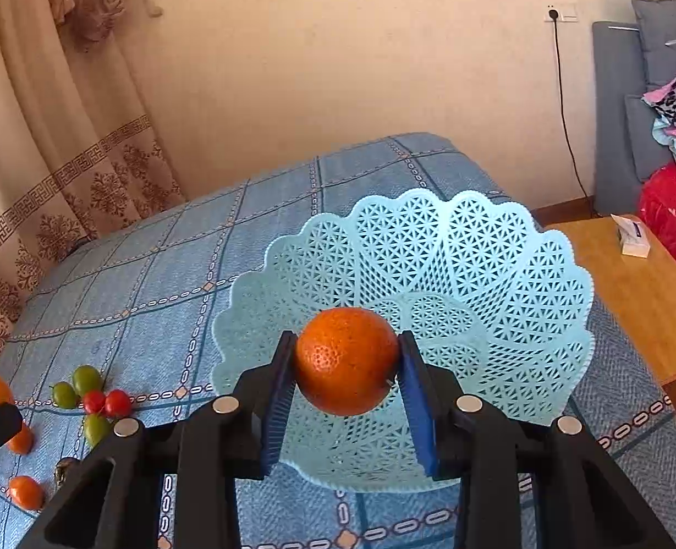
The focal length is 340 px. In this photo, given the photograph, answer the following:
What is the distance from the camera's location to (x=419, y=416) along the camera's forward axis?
81 millimetres

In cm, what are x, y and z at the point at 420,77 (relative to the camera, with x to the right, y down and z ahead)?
(27.0, -64.4, 95.3)

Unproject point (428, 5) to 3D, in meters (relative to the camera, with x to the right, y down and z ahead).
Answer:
(0.284, -0.850, 0.793)

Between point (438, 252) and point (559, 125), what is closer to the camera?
point (438, 252)

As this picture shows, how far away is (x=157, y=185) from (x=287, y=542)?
1235mm

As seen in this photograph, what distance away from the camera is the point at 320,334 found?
4.13 inches

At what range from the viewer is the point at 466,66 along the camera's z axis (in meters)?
0.92

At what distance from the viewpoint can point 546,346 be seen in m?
0.15

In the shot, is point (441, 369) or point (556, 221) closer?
point (441, 369)

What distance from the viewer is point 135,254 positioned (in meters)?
0.46

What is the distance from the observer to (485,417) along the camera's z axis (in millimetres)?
69

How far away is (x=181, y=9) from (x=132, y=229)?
808 mm

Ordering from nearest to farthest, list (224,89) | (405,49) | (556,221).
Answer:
(405,49), (224,89), (556,221)

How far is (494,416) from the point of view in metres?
0.07

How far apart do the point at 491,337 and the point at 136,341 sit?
0.33m

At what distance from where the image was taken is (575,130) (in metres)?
1.03

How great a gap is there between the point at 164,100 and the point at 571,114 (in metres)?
1.54

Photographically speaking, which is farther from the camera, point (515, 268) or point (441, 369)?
point (515, 268)

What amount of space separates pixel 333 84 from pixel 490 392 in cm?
105.9

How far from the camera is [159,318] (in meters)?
0.33

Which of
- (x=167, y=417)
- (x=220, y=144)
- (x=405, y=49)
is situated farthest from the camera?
(x=220, y=144)

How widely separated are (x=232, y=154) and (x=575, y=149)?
136.7cm

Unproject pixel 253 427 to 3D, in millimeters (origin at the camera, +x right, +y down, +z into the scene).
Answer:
(-20, 37, 73)
